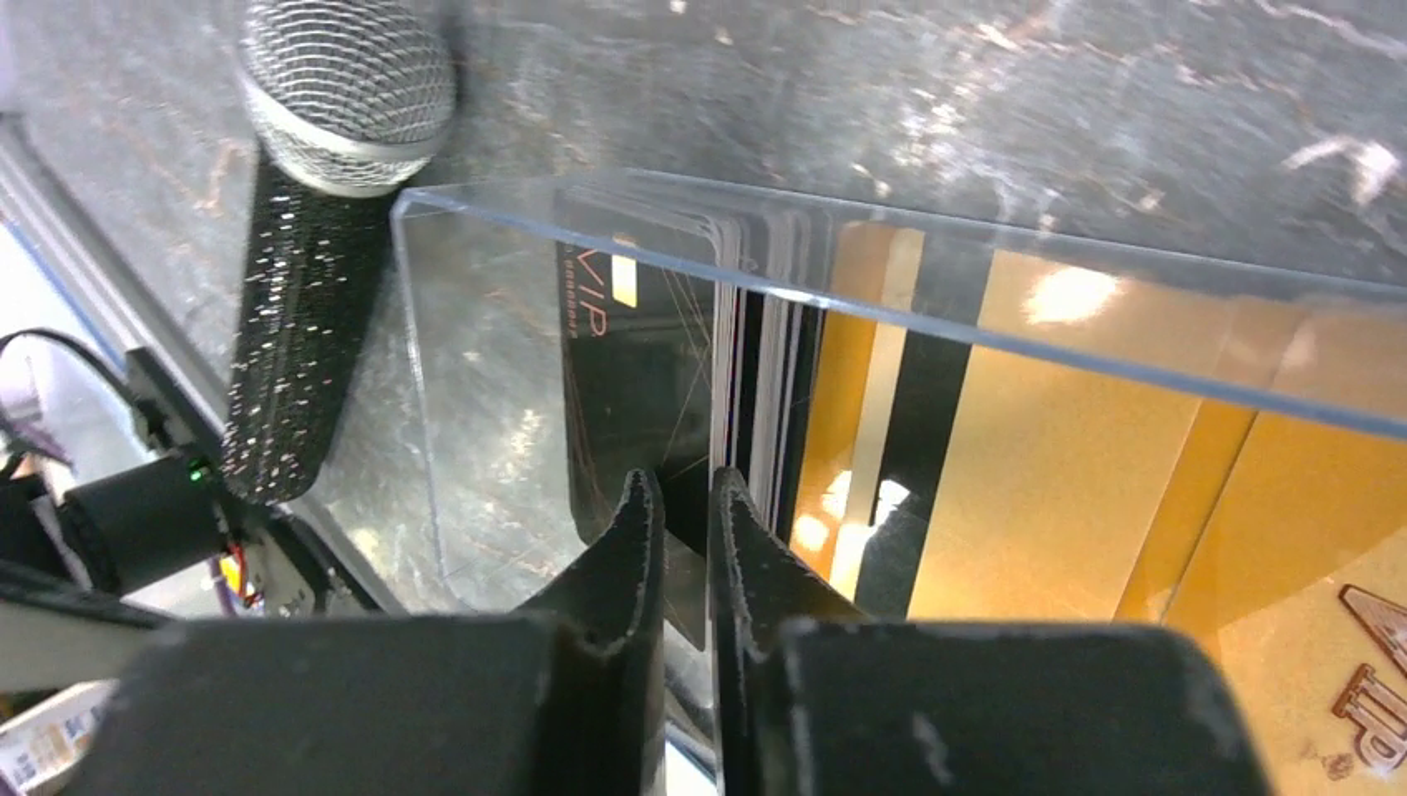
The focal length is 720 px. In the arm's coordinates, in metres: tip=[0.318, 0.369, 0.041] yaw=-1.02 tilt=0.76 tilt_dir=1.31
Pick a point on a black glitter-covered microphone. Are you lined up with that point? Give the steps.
Black glitter-covered microphone: pixel (344, 62)
Going straight down, the gripper lands at: (745, 448)
Error right in the image: about -0.097 m
Error up in the image: about 0.085 m
Image right, in the arm's axes = (cos(yaw), sin(yaw)) = (cos(-1.02), sin(-1.02)) = (0.523, -0.852)
Image up, in the arm's axes = (-sin(yaw), cos(yaw)) = (0.852, 0.523)
Move = error right * image right + error up * image up = -0.097 * (0.523, -0.852) + 0.085 * (0.852, 0.523) = (0.022, 0.127) m
New position = tip + move = (0.318, 0.369) + (0.022, 0.127) = (0.340, 0.496) m
Distance to move = sqrt(0.022^2 + 0.127^2) = 0.129 m
Lined up (within 0.02 m)? 0.129 >= 0.02, so no
